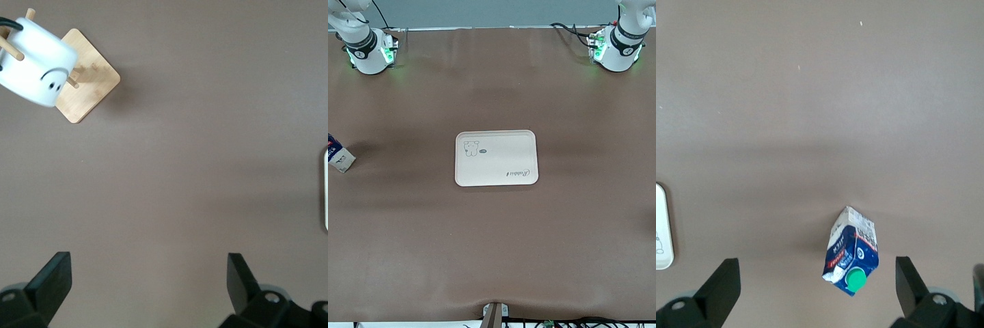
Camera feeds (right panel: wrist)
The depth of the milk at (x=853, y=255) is 0.419 meters.
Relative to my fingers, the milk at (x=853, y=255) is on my right.
